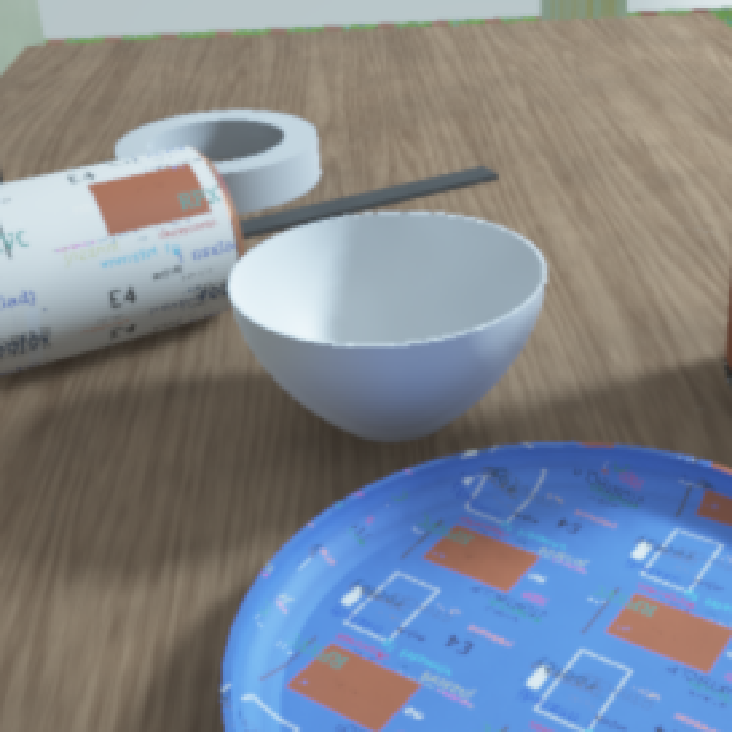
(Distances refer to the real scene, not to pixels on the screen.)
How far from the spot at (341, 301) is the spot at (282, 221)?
0.15 meters

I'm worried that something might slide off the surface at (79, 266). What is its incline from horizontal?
70°

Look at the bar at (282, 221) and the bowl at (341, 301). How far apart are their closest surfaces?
0.14 meters

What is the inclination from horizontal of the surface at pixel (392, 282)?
61°

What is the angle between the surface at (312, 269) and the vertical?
20°

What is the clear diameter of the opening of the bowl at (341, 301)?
0.11 meters

